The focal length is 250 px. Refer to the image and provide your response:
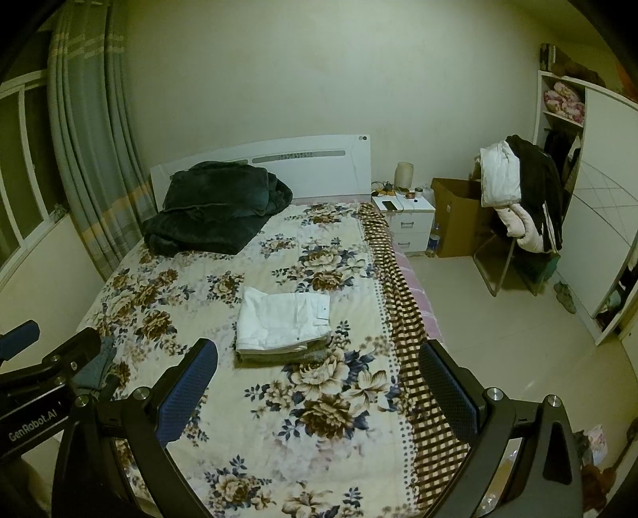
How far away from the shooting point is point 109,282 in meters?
1.090

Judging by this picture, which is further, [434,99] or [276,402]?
[434,99]

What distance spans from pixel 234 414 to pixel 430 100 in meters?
2.278

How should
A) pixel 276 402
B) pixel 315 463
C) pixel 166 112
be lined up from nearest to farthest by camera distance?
pixel 315 463 → pixel 276 402 → pixel 166 112

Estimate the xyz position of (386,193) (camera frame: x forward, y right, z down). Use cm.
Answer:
(185.9, 55.8, -61.1)

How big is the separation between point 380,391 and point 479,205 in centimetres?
164.3

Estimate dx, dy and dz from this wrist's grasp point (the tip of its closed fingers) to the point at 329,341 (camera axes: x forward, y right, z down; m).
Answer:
(0.688, 0.041, 0.214)

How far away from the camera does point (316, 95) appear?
1.461 metres

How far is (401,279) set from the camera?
3.382 ft

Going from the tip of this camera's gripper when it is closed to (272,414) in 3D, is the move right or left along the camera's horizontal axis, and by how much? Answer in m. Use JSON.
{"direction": "left", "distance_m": 0.136}

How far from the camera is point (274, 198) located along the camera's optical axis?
160.8cm

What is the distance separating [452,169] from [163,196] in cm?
256.4

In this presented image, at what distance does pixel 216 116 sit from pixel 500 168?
2.115 metres

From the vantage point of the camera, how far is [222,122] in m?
1.526

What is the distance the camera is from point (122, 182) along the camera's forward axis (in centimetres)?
134.1

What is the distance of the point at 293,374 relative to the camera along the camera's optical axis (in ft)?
2.389

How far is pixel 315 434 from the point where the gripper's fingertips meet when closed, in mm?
618

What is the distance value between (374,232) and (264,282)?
68.7 centimetres

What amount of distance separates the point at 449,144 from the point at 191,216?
6.765ft

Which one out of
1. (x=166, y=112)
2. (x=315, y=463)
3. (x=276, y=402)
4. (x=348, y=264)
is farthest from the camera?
(x=166, y=112)

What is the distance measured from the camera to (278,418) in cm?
61.2

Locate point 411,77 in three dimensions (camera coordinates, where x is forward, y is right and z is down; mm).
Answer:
(1342, 716, -1469)

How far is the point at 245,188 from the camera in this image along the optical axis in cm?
146.9

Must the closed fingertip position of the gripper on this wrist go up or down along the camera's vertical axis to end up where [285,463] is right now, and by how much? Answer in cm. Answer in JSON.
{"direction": "down", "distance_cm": 49.2}

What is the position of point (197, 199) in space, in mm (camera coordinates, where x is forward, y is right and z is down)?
(1350, -746, -433)

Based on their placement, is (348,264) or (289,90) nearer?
(348,264)

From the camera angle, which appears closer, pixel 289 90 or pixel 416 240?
pixel 289 90
